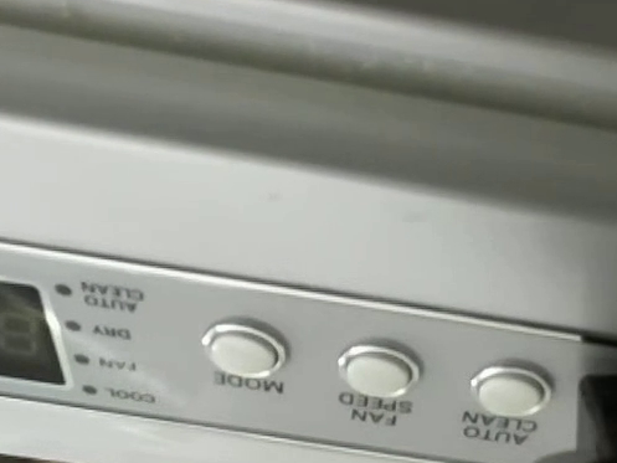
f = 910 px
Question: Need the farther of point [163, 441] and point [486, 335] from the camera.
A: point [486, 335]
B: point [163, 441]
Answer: B

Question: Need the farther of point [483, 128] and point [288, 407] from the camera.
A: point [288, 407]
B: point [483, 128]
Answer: A

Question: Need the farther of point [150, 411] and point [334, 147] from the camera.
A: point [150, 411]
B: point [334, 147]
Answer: A

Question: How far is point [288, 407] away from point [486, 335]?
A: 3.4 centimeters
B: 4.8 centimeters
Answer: B

